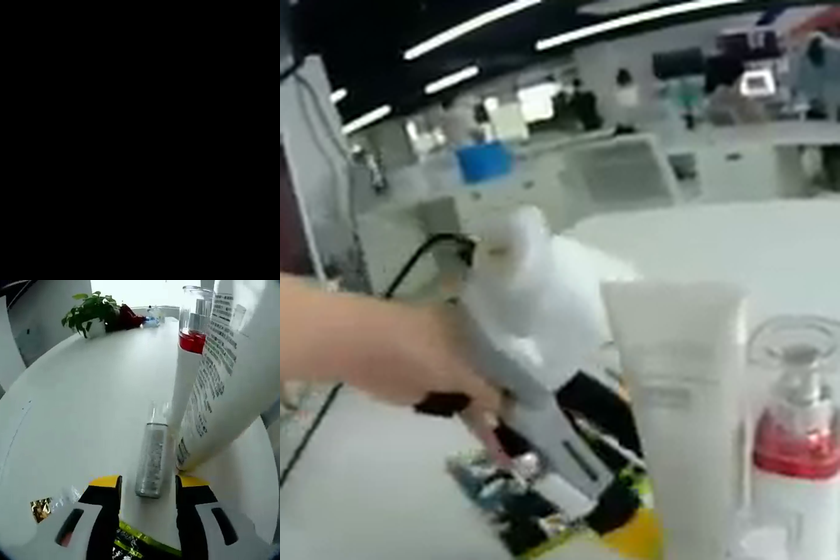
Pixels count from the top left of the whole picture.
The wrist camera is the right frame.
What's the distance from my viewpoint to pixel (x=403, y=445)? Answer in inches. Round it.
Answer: Its depth is about 20 inches.
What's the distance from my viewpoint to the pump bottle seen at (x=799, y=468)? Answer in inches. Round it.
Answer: Its depth is about 7 inches.
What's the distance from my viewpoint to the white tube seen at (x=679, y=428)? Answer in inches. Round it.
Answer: Its depth is about 8 inches.
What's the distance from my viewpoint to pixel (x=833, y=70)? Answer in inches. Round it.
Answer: Its depth is about 149 inches.
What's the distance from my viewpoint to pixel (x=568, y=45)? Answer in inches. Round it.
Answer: Its depth is about 181 inches.
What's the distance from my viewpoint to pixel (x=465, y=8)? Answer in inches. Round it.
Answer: Its depth is about 173 inches.
